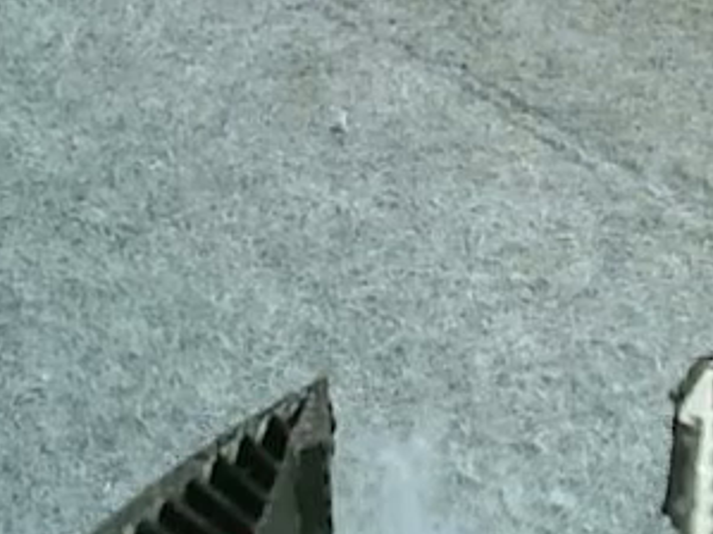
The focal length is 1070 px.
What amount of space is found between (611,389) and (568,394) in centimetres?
1.1

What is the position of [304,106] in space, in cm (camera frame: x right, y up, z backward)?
(-1.5, 4.6, -30.9)

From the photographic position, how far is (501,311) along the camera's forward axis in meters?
0.281

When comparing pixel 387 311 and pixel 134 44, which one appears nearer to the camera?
pixel 387 311

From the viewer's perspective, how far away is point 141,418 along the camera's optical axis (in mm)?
277

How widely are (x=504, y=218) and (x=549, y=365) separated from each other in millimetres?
43

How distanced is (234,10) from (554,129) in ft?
0.335

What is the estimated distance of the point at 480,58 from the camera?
12.25 inches

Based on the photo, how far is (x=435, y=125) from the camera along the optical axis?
30.4 centimetres

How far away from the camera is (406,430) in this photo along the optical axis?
0.271 metres

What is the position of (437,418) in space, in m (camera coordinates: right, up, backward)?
(0.020, -0.038, -0.271)

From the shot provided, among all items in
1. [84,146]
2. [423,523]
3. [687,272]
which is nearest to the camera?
[423,523]

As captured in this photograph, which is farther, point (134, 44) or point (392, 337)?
point (134, 44)

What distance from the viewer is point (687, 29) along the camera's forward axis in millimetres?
310

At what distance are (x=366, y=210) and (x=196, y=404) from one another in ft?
0.226

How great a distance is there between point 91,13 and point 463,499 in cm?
18.1

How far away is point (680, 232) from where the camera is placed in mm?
286

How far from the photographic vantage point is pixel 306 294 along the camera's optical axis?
0.941 ft

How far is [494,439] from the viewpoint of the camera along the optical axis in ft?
0.879

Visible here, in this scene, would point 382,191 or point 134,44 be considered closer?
point 382,191

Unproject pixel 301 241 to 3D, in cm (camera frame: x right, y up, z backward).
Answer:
(-1.5, 0.7, -29.3)

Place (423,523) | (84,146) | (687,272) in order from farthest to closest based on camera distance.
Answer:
(84,146), (687,272), (423,523)
